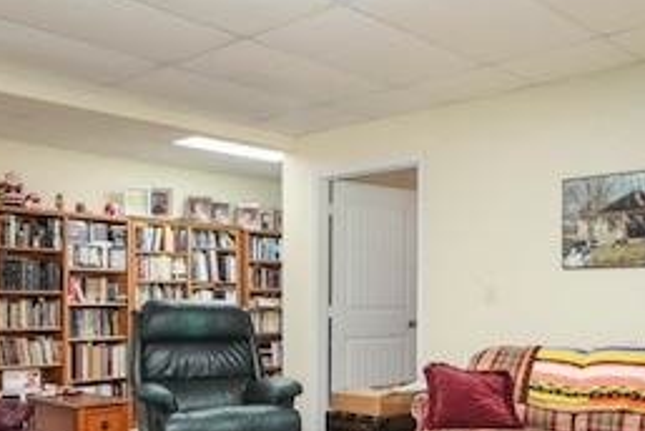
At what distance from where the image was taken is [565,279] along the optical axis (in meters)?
4.23

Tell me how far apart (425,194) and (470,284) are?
688 millimetres

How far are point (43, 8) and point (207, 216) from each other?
145 inches

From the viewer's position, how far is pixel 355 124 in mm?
5401

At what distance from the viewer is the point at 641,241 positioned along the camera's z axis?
3976 millimetres

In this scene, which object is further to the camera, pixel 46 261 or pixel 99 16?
pixel 46 261

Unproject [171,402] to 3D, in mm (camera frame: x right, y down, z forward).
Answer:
(-799, 997, 3804)

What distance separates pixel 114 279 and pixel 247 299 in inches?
50.7

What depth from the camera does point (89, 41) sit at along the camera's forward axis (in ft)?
12.2

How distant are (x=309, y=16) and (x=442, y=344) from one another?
231cm

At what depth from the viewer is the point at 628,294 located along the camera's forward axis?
13.1 feet

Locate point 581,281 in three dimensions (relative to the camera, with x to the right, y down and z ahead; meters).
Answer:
(1.44, 0.39, 4.17)

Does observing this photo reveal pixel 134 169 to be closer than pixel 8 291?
No

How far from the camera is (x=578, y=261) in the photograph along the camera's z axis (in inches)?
165

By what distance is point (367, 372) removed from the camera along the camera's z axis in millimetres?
5732

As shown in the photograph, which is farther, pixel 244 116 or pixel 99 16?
pixel 244 116

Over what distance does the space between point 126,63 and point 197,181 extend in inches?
119

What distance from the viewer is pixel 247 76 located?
4303 millimetres

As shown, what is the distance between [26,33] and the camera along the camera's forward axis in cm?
362

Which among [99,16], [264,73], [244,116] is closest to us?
[99,16]

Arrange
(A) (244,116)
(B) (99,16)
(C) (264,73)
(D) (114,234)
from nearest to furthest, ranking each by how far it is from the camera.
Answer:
(B) (99,16), (C) (264,73), (A) (244,116), (D) (114,234)

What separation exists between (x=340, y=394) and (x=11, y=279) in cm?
281

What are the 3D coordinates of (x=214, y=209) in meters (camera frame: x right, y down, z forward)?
(-1.01, -0.02, 6.95)
